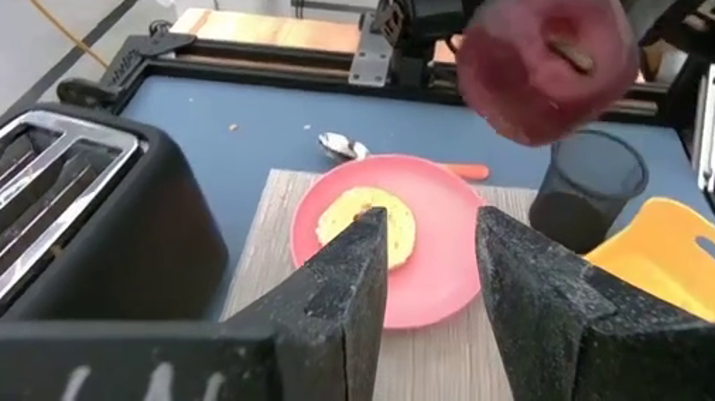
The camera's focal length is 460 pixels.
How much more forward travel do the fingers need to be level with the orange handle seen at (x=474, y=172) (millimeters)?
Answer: 407 mm.
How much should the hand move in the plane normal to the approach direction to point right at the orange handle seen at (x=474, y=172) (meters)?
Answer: 0.079 m to the right / 0.156 m down.
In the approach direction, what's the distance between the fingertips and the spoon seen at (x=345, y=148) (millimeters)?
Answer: 408 mm.
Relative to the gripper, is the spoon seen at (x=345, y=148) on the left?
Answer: Yes.
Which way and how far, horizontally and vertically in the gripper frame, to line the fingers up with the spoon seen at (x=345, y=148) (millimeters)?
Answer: 73 mm to the left / 126 mm down.
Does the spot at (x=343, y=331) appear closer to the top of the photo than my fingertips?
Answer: No.
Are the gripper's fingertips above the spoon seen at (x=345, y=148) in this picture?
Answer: No.
